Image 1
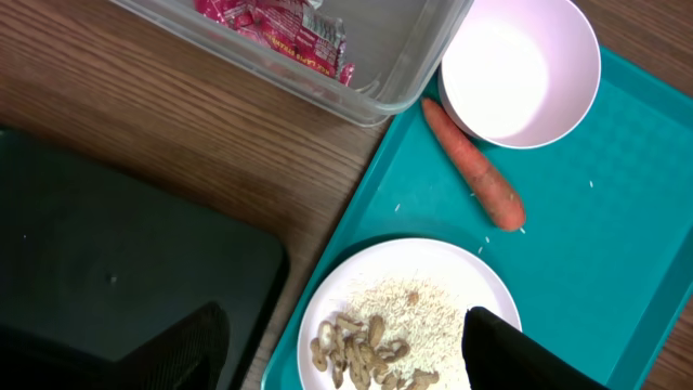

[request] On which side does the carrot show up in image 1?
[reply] right
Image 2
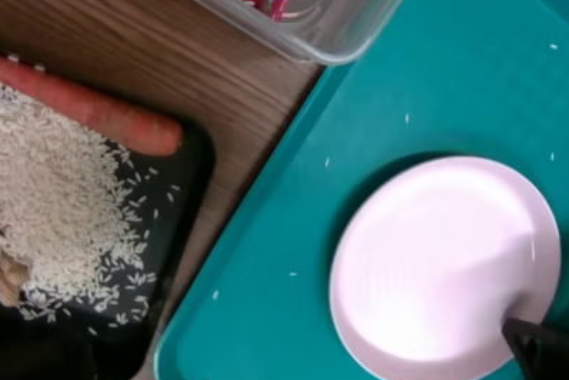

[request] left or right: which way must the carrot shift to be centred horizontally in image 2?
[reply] right
